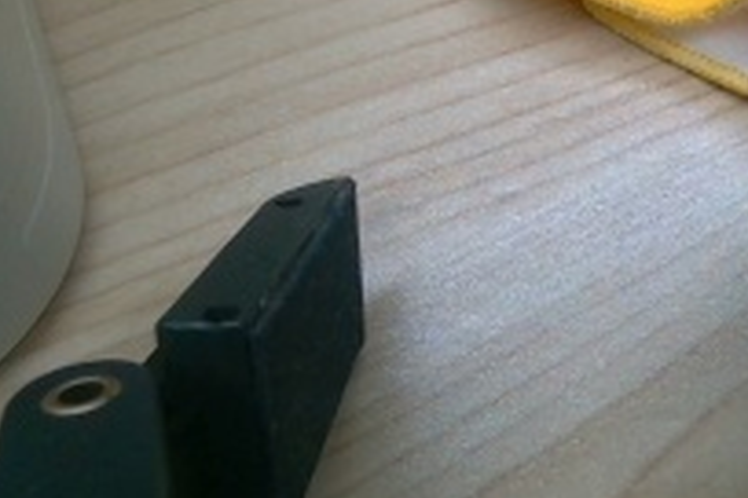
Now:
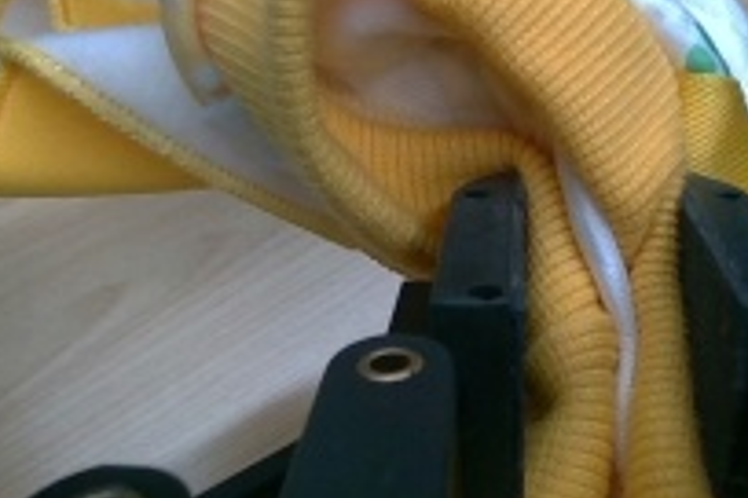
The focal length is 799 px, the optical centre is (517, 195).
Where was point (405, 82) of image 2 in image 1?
out of view
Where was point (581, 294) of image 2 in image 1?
out of view
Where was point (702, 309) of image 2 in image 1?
on the gripper
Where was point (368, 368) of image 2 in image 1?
on the gripper
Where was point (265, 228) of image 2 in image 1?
out of view
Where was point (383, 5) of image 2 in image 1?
out of view
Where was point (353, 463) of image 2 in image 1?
on the gripper
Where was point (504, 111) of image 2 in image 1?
out of view
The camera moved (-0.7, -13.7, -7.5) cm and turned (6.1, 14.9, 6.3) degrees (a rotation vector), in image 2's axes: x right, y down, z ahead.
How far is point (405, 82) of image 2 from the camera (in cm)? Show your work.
Same point in image 1: out of view, so can't triangulate
Depth ≈ 10.4 cm
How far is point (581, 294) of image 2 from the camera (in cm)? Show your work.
Same point in image 1: out of view, so can't triangulate
Depth ≈ 9.5 cm
